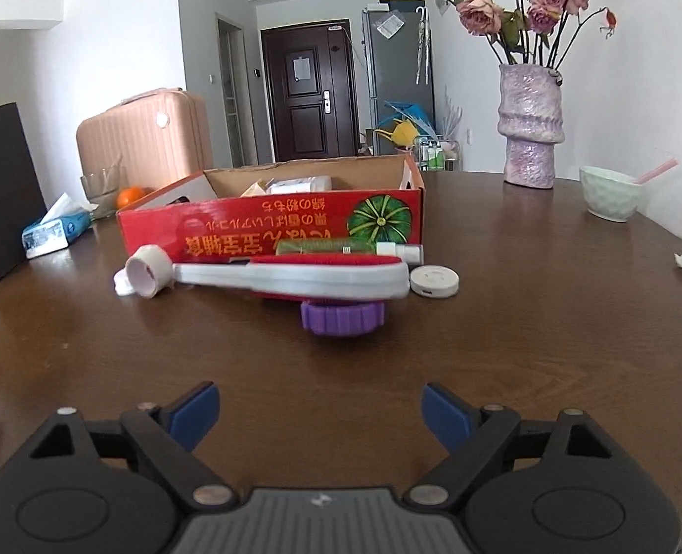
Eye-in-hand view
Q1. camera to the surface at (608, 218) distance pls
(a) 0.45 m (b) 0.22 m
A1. (a) 0.45 m

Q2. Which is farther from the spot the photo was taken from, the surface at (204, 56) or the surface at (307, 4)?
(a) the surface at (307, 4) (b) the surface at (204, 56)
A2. (a) the surface at (307, 4)

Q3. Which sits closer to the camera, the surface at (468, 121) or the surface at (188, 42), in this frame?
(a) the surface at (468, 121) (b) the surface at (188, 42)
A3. (a) the surface at (468, 121)

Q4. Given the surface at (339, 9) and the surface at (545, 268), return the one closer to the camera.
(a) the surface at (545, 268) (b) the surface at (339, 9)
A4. (a) the surface at (545, 268)

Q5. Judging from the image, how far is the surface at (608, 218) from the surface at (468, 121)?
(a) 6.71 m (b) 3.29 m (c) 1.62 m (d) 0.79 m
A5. (c) 1.62 m

